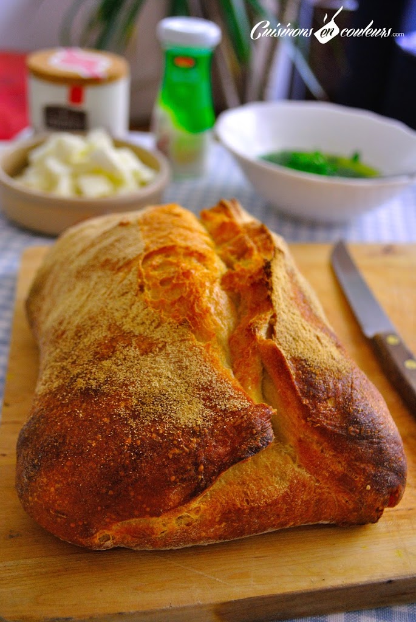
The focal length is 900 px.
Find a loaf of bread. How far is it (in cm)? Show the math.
Position in the image: (194, 390)
Edges: (29, 294), (396, 502)
Size in the image = sqrt((396 - 29)^2 + (502 - 294)^2) = 422 px
Physical size: about 24.7 cm
Distance from the camera = focal length * physical size / size in the image = 900 * 24.7 / 422 = 52.7 cm
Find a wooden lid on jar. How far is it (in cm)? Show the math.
Position in the image: (77, 66)
Edges: (26, 63), (128, 68)
Size in the image = sqrt((128 - 26)^2 + (68 - 63)^2) = 102 px
Physical size: about 9.2 cm
Distance from the camera = focal length * physical size / size in the image = 900 * 9.2 / 102 = 81.2 cm
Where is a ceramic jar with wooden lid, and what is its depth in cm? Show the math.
Position in the image: (78, 91)
Edges: (29, 82), (129, 98)
Size in the image = sqrt((129 - 29)^2 + (98 - 82)^2) = 101 px
Physical size: about 9.2 cm
Distance from the camera = focal length * physical size / size in the image = 900 * 9.2 / 101 = 82.0 cm
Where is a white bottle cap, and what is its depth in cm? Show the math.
Position in the image: (188, 32)
Edges: (156, 29), (220, 34)
Size in the image = sqrt((220 - 156)^2 + (34 - 29)^2) = 64 px
Physical size: about 5.7 cm
Distance from the camera = focal length * physical size / size in the image = 900 * 5.7 / 64 = 80.2 cm
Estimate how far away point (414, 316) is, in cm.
67.3
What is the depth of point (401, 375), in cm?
60.2
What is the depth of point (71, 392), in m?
0.527
